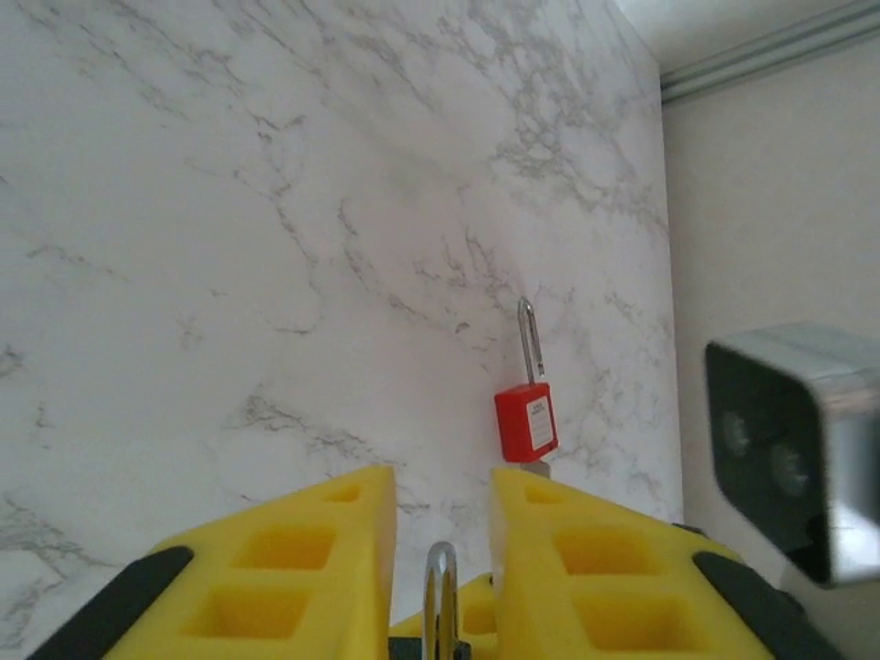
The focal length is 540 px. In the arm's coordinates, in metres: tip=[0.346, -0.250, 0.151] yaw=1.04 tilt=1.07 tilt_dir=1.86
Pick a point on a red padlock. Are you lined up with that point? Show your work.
Red padlock: at (527, 422)
Where the gripper would land if lowered straight down: (127, 457)
Error right in the image ~ 0.225 m
Error up in the image ~ 0.014 m
Image right, in the arm's axes = (cos(yaw), sin(yaw)) = (cos(1.04), sin(1.04)) = (0.506, 0.862)
Image up, in the arm's axes = (-sin(yaw), cos(yaw)) = (-0.862, 0.506)
Move = error right * image right + error up * image up = 0.225 * (0.506, 0.862) + 0.014 * (-0.862, 0.506) = (0.102, 0.201) m
New position = tip + move = (0.346, -0.250) + (0.102, 0.201) = (0.448, -0.049) m
Distance to move = sqrt(0.102**2 + 0.201**2) = 0.225 m
Lined up (within 0.02 m)? 0.225 >= 0.02, so no
